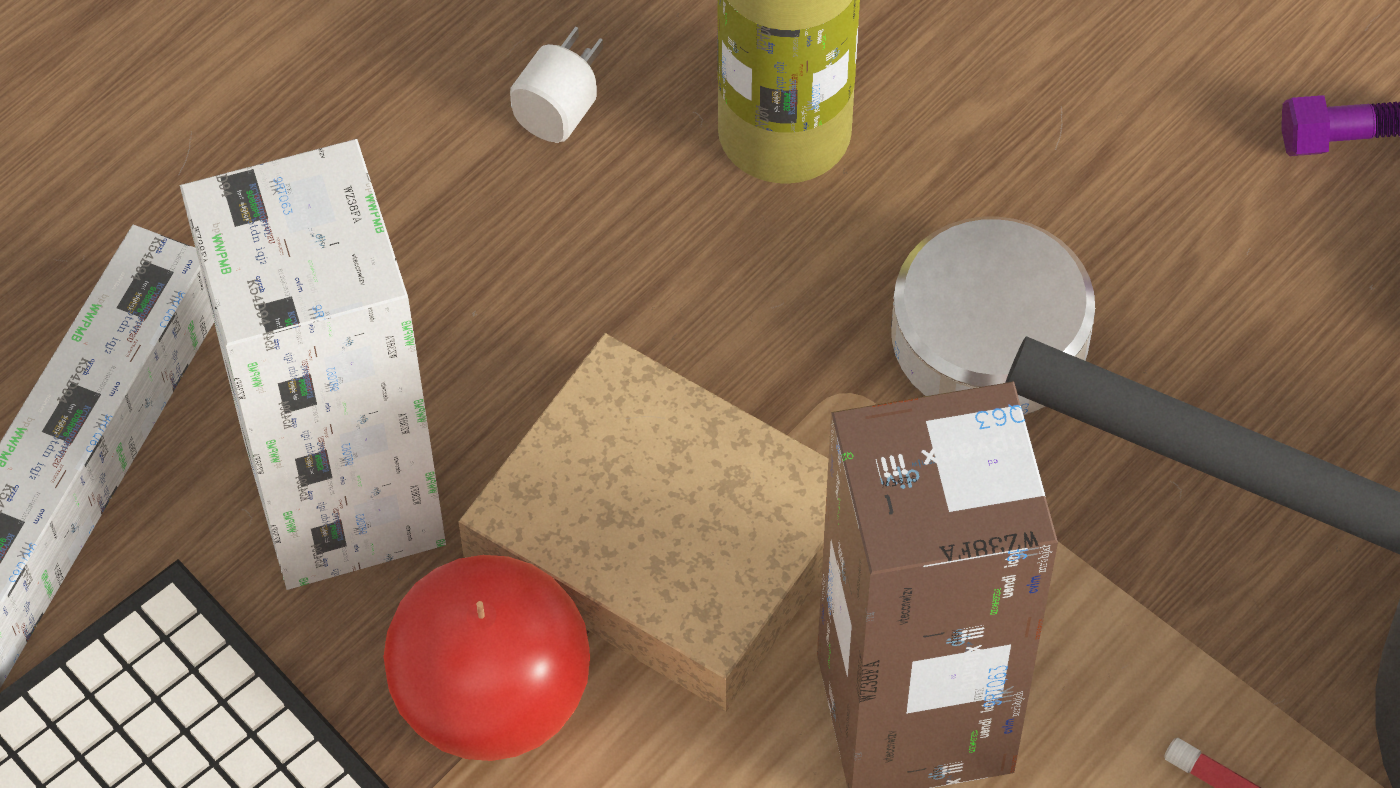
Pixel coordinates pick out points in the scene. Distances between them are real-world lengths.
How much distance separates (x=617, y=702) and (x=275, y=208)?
0.847 ft

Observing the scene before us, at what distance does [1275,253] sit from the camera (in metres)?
1.477

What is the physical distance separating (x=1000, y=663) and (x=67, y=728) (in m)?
0.376

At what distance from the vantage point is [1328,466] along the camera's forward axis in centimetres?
128.6

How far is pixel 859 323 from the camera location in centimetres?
146.0

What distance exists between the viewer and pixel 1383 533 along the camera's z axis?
1.282 metres

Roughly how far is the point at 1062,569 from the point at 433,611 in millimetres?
269

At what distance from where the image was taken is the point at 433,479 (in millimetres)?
1356

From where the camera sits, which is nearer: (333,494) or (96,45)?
(333,494)

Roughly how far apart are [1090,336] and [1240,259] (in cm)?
9.0

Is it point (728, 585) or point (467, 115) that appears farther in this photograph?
point (467, 115)

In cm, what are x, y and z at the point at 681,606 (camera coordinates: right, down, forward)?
(-0.7, 8.5, 135.5)

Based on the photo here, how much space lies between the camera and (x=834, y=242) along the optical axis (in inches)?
58.30

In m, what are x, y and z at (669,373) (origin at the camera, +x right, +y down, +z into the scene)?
(-0.013, -0.009, 1.409)

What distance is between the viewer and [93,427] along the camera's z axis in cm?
138.4

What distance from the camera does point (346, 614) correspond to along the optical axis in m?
1.392
